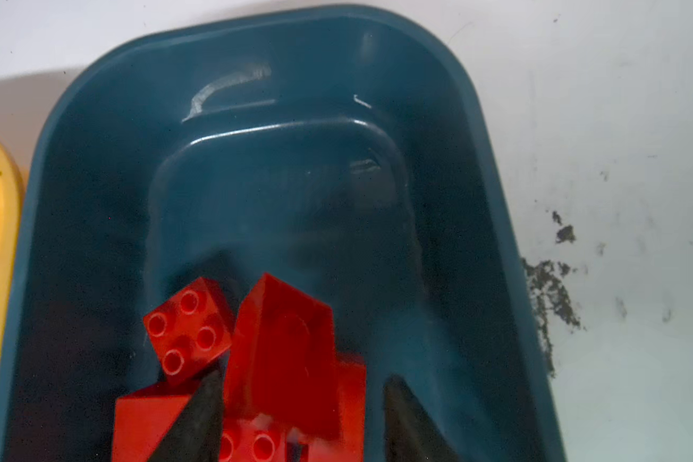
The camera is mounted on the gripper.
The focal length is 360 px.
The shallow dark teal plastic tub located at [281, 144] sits 120 millimeters from the gripper's fingertips.
